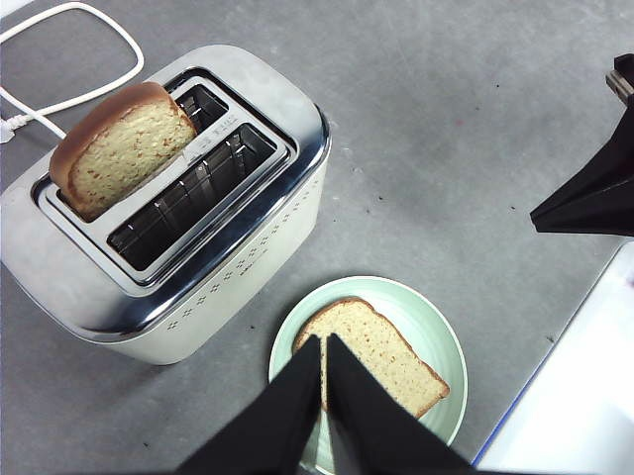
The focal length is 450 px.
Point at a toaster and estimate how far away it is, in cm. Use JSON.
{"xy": [248, 257], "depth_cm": 36.3}
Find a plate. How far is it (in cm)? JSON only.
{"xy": [436, 317], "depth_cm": 45.9}
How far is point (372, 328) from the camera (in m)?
0.446
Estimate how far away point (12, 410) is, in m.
0.435
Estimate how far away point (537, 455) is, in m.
0.464
